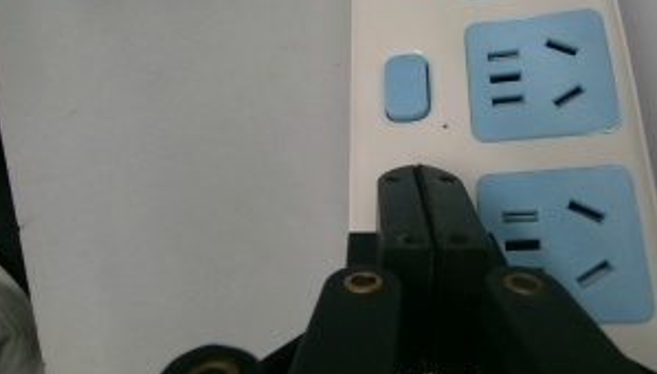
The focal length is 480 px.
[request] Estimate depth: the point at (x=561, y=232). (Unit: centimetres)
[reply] 10.3 cm
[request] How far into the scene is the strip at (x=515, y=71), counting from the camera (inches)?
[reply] 4.6 in
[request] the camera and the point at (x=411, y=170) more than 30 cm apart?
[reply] No
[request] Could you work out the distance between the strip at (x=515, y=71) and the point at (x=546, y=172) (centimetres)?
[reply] 2.7 cm
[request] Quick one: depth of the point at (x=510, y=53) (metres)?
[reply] 0.118 m
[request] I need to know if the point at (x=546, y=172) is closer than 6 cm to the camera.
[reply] No
